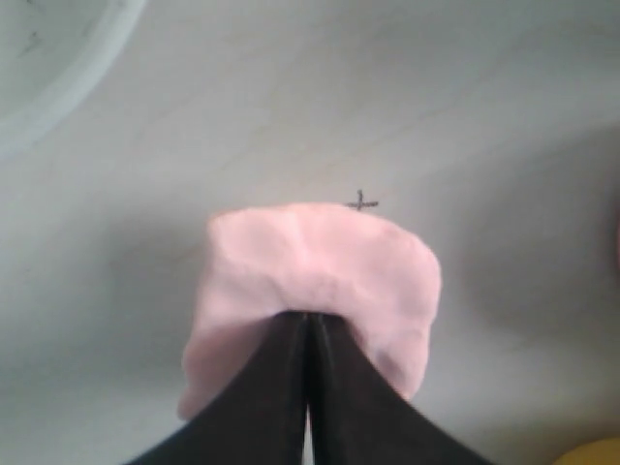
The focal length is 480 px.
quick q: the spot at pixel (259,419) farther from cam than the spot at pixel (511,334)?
No.
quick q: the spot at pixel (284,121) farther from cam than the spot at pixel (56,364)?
No.
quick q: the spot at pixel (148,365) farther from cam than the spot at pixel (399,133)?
Yes.
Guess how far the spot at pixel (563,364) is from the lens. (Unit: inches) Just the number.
5.7
